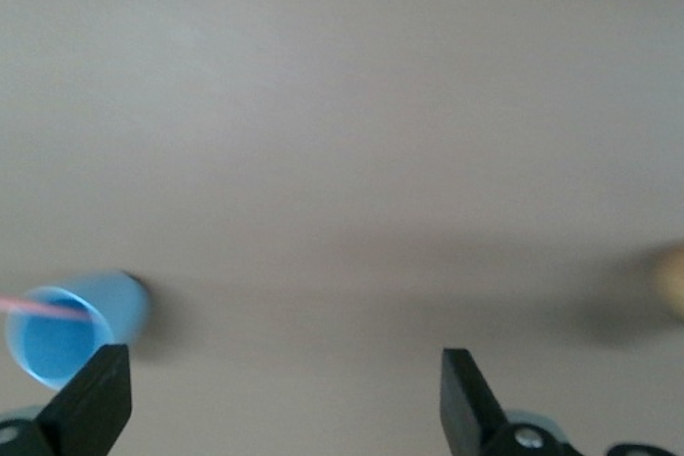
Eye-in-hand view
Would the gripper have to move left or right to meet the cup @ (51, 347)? My answer: left.
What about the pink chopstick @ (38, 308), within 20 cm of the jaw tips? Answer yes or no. No.
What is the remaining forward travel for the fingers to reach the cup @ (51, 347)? I'd say 29.0 cm.
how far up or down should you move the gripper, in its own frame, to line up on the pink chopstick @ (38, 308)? It's 8.4 cm down.
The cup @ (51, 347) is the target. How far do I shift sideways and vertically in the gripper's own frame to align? Go 23.0 cm left and 13.3 cm down.
